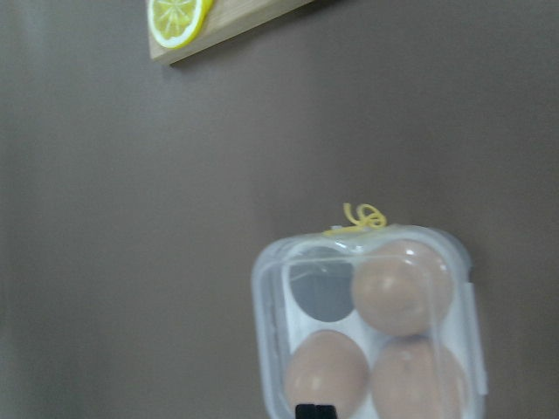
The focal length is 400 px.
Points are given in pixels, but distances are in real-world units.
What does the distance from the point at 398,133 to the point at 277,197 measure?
3.59 inches

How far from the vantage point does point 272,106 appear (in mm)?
279

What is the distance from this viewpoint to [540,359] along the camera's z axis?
7.62 inches

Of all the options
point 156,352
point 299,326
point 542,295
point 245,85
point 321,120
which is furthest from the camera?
point 156,352

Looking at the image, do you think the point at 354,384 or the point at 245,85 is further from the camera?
the point at 245,85

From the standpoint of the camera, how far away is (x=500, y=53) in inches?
7.93

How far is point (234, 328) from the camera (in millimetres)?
300

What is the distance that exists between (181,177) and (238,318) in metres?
0.12

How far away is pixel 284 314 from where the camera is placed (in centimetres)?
23.9

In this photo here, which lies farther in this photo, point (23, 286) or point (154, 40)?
point (23, 286)

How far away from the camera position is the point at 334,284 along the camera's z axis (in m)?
0.23

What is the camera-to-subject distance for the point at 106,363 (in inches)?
15.36

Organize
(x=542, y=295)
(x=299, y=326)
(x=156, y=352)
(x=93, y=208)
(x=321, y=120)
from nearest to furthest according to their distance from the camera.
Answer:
(x=542, y=295) → (x=299, y=326) → (x=321, y=120) → (x=156, y=352) → (x=93, y=208)

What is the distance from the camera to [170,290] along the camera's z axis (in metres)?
0.34

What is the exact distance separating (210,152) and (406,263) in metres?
0.18

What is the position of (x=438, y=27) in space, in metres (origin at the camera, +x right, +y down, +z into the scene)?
(0.086, -0.098, 0.218)

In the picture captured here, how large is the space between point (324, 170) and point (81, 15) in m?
0.32

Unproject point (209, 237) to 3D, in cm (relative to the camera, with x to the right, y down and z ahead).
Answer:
(-5.5, 2.3, 31.4)

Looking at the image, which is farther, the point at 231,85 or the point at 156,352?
the point at 156,352

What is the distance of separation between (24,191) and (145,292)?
241 mm

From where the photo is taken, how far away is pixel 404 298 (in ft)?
0.58

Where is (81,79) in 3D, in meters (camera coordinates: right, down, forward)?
(-0.202, -0.130, 0.409)

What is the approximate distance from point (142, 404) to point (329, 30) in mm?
343
